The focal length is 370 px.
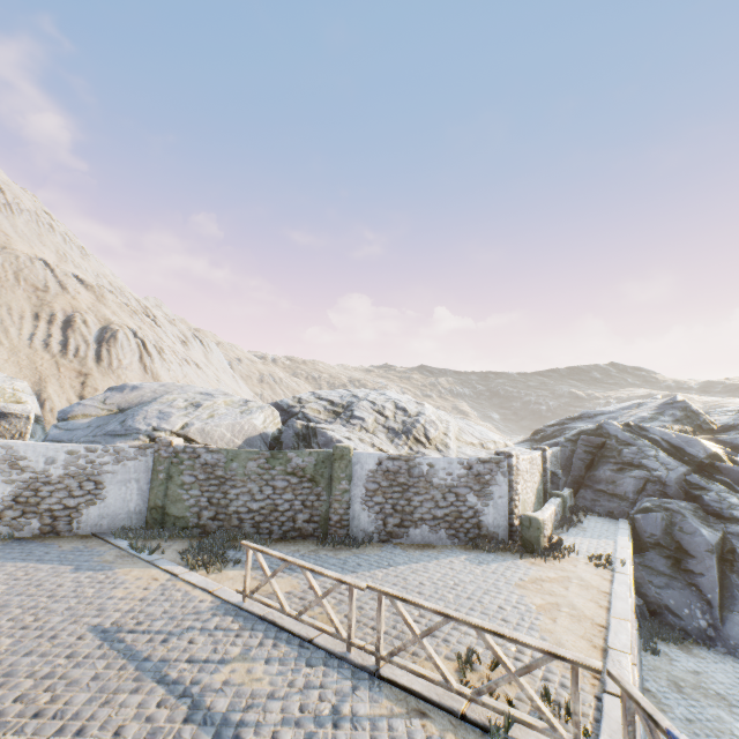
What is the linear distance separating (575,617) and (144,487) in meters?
13.3

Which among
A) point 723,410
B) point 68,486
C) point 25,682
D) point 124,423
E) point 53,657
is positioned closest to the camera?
point 25,682

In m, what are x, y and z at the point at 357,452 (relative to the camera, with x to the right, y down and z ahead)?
(-0.43, 2.94, 13.16)

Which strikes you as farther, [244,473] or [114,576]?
[244,473]

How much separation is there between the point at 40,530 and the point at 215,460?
5689 millimetres

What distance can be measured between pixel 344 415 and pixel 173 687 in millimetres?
16082

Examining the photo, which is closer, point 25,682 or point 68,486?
point 25,682

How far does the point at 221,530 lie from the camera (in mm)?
12688

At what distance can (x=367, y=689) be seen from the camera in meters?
5.64

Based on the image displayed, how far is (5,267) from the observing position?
40.7 meters

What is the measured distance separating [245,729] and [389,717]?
6.34ft

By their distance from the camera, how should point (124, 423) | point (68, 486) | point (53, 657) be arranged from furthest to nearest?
point (124, 423) → point (68, 486) → point (53, 657)

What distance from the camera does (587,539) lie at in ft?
45.8

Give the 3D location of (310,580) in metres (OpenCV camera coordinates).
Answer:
(-1.15, 4.07, 7.14)

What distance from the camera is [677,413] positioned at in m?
23.9

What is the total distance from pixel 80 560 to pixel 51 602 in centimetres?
257

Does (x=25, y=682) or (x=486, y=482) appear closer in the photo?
(x=25, y=682)

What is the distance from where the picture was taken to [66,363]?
110 feet

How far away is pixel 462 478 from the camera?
42.8 ft

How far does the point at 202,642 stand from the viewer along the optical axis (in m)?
6.67

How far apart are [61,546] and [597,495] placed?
2249 cm

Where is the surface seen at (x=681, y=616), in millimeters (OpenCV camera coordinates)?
(11630, 9179, 13758)

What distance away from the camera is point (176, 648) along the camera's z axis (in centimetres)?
647
